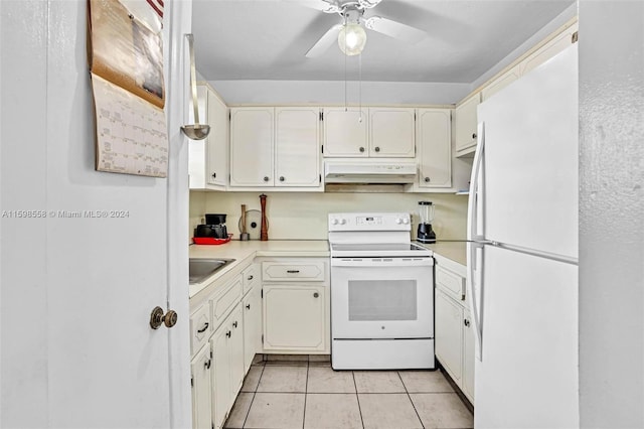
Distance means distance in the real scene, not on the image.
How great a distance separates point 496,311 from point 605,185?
1004 millimetres

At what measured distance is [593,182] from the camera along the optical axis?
0.43m

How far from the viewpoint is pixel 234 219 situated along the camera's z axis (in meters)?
3.23

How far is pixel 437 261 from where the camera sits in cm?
245

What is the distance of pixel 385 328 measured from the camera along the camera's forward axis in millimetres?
2490

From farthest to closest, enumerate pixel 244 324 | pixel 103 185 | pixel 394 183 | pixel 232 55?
pixel 394 183, pixel 232 55, pixel 244 324, pixel 103 185

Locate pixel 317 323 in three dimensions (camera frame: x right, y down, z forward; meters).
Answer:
(-0.04, 0.85, 2.62)

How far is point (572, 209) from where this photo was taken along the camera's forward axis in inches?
35.5

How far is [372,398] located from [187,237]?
1.80m

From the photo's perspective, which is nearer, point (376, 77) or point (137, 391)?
point (137, 391)

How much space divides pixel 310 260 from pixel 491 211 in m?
1.57

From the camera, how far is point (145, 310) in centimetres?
72

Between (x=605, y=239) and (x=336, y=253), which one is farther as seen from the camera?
(x=336, y=253)

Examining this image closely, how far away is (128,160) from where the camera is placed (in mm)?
643

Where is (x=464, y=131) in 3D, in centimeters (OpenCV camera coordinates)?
(118, -69, 279)

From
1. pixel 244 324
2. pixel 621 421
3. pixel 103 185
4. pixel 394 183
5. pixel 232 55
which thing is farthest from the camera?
pixel 394 183

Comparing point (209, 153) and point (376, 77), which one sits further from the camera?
point (376, 77)

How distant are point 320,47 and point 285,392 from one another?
2.24 metres

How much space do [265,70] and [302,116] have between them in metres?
0.52

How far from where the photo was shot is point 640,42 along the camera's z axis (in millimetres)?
364

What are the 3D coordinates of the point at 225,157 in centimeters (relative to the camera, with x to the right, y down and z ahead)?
(-83, -49, 290)

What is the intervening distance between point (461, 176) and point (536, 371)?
219cm

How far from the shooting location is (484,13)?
6.92ft
